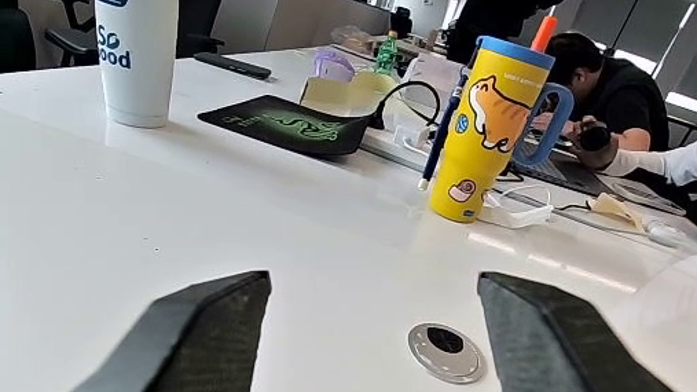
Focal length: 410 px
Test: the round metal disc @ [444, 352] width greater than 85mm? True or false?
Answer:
false
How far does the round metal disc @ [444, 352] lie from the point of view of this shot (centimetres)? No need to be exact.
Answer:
30
